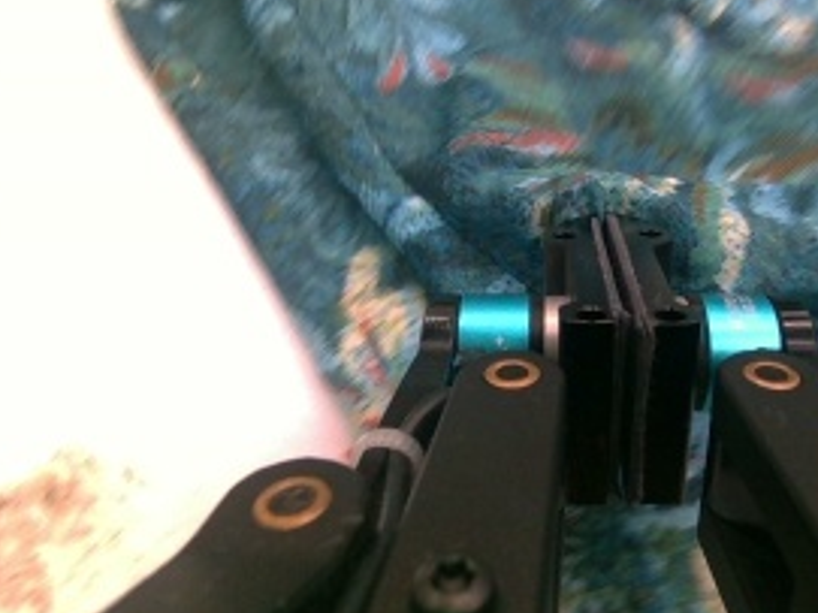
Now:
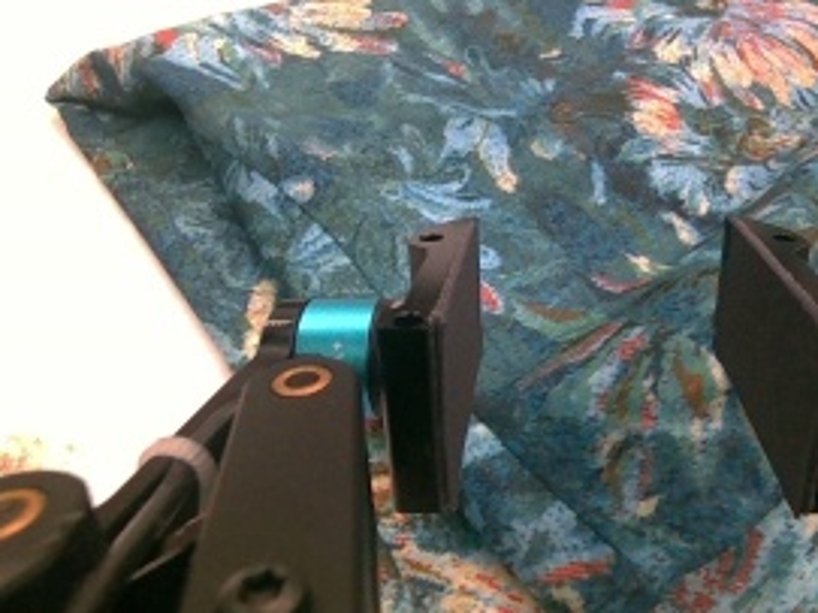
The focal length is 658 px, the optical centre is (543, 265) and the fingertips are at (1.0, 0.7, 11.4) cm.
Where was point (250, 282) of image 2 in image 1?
[346, 252]
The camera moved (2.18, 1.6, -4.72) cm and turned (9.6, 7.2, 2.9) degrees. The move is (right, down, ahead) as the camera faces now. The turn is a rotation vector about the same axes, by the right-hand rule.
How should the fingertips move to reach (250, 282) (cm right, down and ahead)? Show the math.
Same point in image 1: (346, 252)
Lens distortion: small
Without the rotation = (346, 252) rotated by (-9.6, -7.2, -2.9) degrees = (251, 378)
Parallax in y = 378 - 282 = 96 px
Pixels from centre = 378 - 265 = 113 px
Depth = (focal length * move down - pixels from centre * move ahead) / parallax = (658 * 1.6 - 113 * (-4.72)) / 96 = (1052.8 - (-533.36)) / 96 = 1586.16 / 96 = 16.5 cm
Right of the camera = (x - centre x) * depth / focal length = (250 - 543) * 16.5 / 658 = -7.3 cm
Down from the camera = (y - centre y) * depth / focal length = (282 - 265) * 16.5 / 658 = 0.4 cm
From the fingertips = (right, down, depth) - fingertips = (-7.3, 0.4, 16.5) - (1.0, 0.7, 11.4) = (-8.3, -0.3, 5.1) cm
Would the fingertips close on that exact spot? no
